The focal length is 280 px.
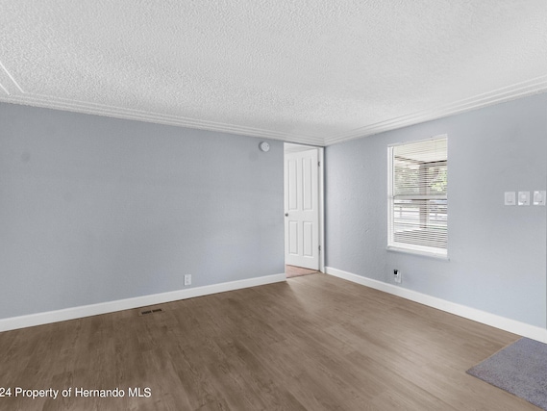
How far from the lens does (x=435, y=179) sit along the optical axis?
3528mm

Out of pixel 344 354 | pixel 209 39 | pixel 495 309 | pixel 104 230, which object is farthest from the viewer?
pixel 104 230

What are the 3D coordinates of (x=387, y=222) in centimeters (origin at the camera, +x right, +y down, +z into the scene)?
(166, 25, 404)

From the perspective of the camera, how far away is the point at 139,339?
2.81m

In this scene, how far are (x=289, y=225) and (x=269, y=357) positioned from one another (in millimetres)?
3507

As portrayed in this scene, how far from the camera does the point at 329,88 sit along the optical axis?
273 cm

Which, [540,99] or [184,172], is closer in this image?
[540,99]

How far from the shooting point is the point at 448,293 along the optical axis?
332cm

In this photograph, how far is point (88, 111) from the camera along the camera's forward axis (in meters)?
3.35

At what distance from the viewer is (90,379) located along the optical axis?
2.19 m

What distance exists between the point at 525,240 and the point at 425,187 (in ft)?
3.98

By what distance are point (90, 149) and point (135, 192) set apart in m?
0.67

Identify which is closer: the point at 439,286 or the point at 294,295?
the point at 439,286

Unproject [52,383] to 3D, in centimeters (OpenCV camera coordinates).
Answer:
(-163, 131, 215)

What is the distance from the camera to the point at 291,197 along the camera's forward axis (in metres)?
5.74

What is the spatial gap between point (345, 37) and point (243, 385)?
2.53 m

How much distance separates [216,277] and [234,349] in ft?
5.56

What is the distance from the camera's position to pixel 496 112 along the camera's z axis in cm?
289

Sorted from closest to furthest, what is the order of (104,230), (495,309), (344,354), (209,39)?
1. (209,39)
2. (344,354)
3. (495,309)
4. (104,230)

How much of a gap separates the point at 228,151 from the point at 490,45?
10.6 ft

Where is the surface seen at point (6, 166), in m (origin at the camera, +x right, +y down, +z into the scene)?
(-2.79, -0.41, 3.07)

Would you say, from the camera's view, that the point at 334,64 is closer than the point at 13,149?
Yes

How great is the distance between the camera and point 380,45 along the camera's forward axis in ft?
6.45
